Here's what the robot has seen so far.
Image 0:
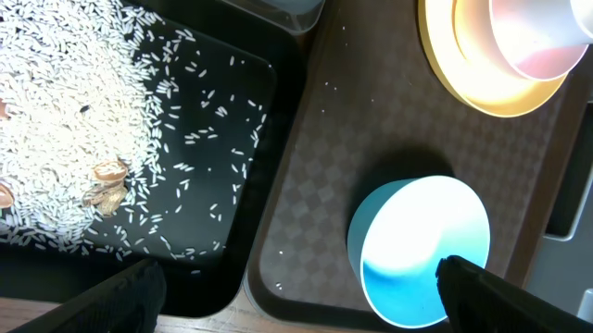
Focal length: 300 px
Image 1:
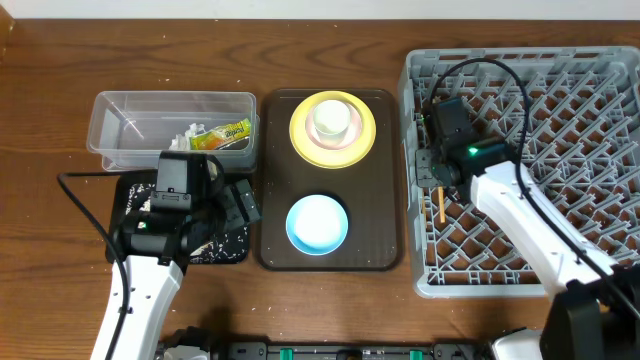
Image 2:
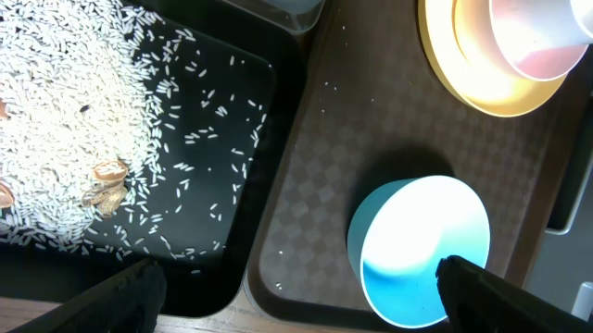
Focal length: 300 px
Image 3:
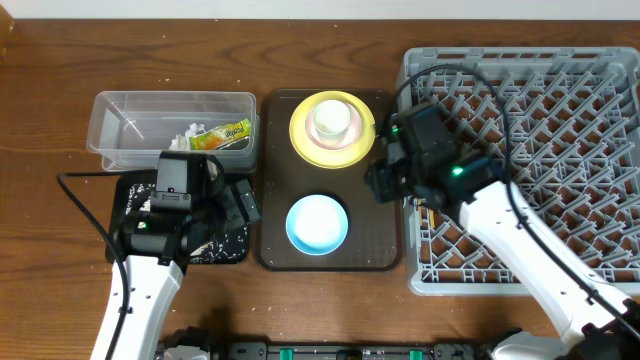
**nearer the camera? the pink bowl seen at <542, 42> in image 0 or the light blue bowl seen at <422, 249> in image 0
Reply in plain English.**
When the pink bowl seen at <542, 42> in image 0 and the light blue bowl seen at <422, 249> in image 0 are compared by distance to the camera, the closer is the pink bowl.

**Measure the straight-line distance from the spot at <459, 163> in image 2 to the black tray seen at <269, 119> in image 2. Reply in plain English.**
The vector from the spot at <459, 163> in image 2 to the black tray seen at <269, 119> in image 2 has a length of 0.188 m.

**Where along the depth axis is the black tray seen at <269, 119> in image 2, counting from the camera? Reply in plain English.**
The estimated depth of the black tray seen at <269, 119> in image 2 from the camera is 0.223 m.

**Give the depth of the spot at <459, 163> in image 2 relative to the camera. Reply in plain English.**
The spot at <459, 163> in image 2 is at a depth of 0.286 m.

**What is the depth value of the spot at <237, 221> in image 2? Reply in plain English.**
The distance from the camera to the spot at <237, 221> in image 2 is 0.224 m.

